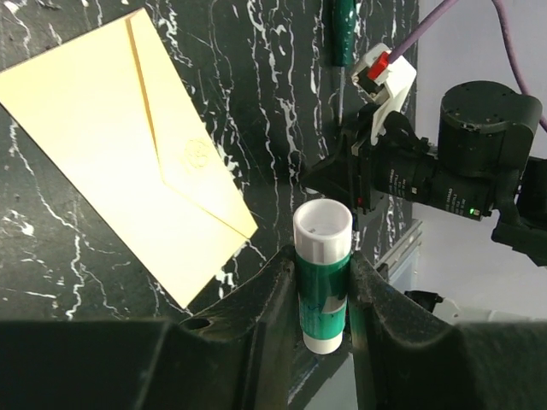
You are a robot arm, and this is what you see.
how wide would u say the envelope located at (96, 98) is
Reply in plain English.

It measures about 0.108 meters.

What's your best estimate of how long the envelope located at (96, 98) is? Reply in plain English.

0.220 meters, roughly.

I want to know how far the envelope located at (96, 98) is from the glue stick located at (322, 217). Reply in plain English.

Approximately 0.207 meters.

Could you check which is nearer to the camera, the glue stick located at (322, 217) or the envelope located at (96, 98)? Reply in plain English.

I'd say the glue stick.

